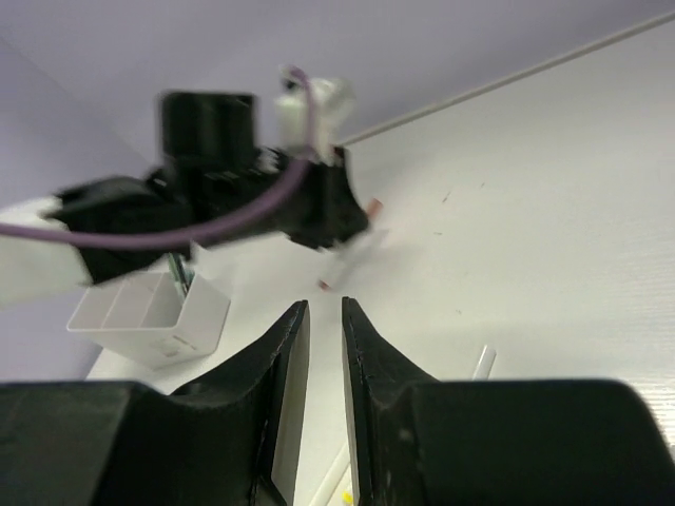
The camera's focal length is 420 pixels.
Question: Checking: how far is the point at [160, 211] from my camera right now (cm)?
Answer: 28.2

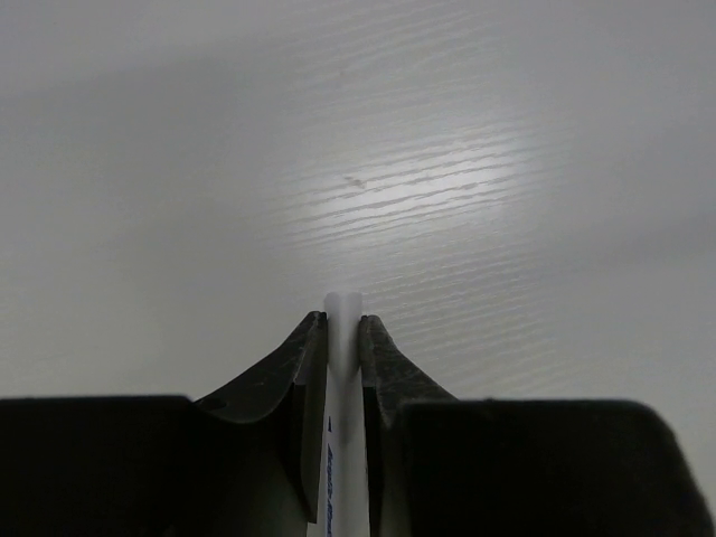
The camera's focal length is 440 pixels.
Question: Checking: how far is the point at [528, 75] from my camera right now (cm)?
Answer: 16.1

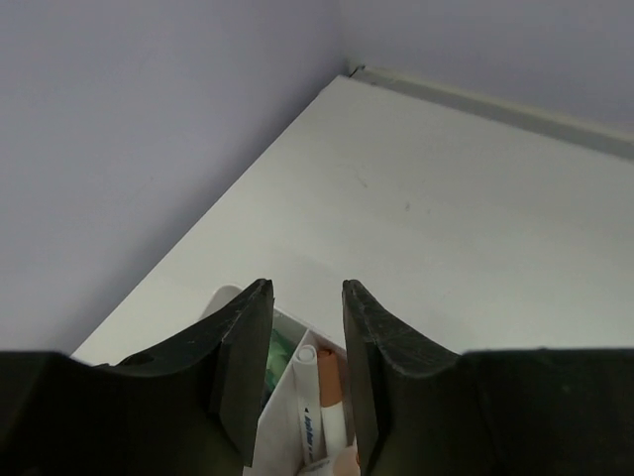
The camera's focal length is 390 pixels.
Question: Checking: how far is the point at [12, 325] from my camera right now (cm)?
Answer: 32.3

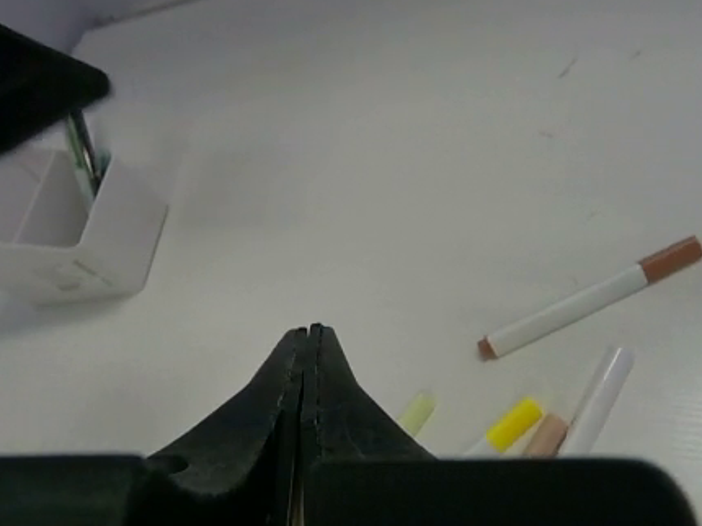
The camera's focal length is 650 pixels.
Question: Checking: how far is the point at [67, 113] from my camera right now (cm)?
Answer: 28.5

